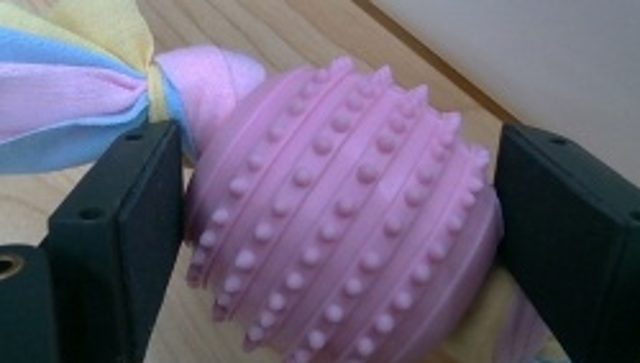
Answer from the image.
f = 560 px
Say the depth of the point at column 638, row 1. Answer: 111 millimetres
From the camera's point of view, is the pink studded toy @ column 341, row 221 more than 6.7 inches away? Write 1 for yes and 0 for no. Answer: 0
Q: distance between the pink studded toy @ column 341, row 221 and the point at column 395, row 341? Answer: 22 millimetres
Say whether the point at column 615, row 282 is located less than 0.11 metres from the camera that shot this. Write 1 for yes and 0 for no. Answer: 1
